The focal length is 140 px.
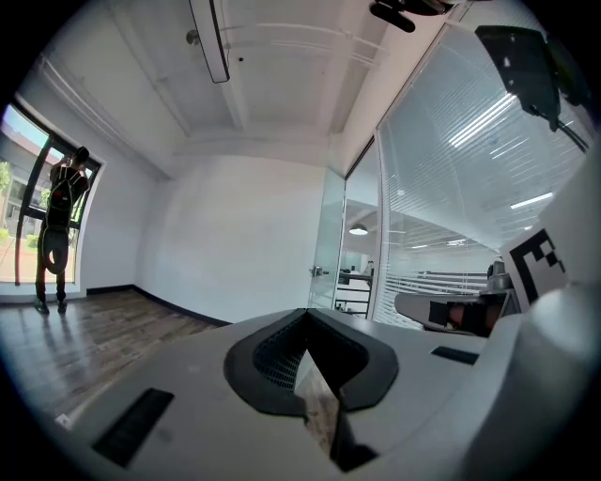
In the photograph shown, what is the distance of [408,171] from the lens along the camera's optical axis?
26.54 inches

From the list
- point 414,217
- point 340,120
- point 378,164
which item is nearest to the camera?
point 414,217

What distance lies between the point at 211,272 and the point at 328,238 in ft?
5.19

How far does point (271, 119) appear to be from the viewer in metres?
2.11

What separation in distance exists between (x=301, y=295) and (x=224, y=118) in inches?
128.70

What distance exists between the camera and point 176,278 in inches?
63.17

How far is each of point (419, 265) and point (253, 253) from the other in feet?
5.62

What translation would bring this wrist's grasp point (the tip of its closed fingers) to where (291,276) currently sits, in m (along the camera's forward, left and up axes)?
(1.674, 0.162, -0.423)

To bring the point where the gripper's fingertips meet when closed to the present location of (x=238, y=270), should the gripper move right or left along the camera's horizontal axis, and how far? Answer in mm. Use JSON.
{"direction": "left", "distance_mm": 860}

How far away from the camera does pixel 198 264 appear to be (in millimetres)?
1674

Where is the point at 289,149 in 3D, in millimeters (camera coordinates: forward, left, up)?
(2139, 233, 1509)

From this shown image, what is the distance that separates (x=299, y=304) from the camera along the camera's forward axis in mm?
1741

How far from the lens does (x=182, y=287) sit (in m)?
1.60

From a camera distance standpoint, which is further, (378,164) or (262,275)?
(262,275)

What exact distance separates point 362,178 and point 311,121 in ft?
4.79

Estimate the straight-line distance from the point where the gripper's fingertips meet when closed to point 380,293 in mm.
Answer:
885

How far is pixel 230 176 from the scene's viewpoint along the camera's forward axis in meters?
1.88

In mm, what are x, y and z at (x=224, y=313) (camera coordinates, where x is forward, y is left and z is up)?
(1625, 1048, -983)

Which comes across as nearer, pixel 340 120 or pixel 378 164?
pixel 378 164

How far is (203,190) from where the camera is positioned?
1.81m

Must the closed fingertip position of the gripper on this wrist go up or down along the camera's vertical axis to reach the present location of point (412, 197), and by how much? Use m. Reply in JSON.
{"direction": "up", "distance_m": 0.281}

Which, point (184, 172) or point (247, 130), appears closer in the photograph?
point (184, 172)

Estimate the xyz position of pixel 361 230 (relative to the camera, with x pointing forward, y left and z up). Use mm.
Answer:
(3751, -1586, 250)

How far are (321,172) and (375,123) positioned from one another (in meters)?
1.06

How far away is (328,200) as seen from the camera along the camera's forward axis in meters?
1.16

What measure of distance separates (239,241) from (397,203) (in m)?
1.76

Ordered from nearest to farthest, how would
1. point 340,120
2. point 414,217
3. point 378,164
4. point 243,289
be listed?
point 414,217 → point 378,164 → point 243,289 → point 340,120
